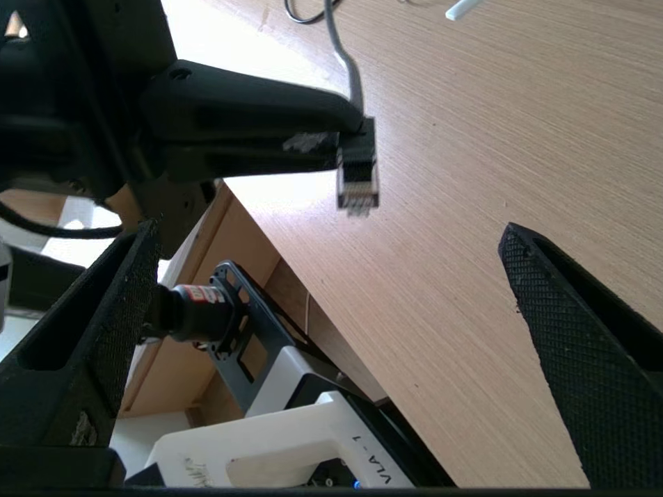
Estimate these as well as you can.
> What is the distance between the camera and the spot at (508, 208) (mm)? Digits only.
426
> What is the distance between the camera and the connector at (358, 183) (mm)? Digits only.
136
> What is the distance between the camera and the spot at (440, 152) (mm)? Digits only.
484
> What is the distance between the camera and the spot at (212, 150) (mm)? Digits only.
165
